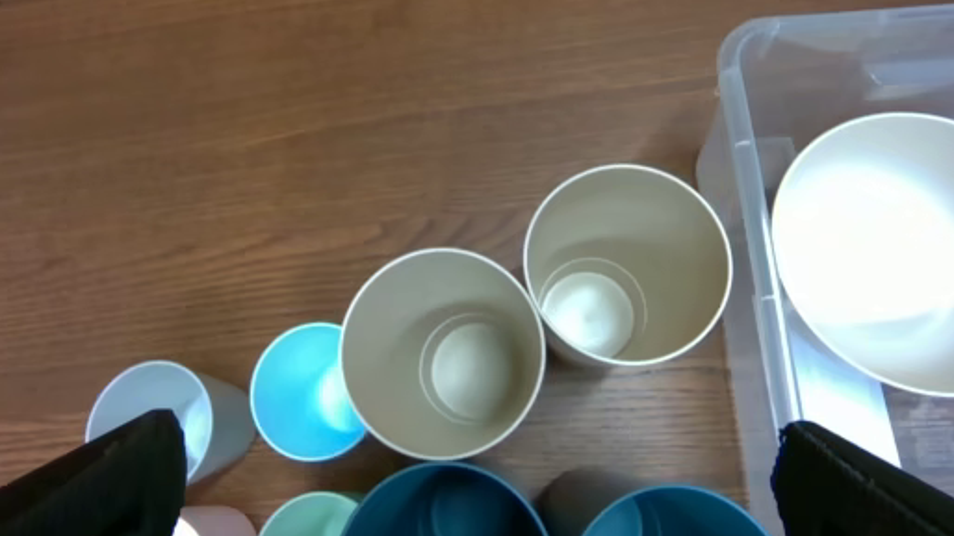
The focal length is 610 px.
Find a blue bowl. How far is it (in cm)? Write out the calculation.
Pixel: (303, 412)
Opposite edges: (286, 332), (318, 460)
Size in pixels = sqrt((318 - 286)**2 + (460 - 332)**2) = 132 px
True size ~ 7.6 cm
Depth = focal length * true size / size in pixels = 610 * 7.6 / 132 = 35.1 cm
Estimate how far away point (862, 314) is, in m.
0.381
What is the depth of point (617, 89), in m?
0.474
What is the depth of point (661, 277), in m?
0.359
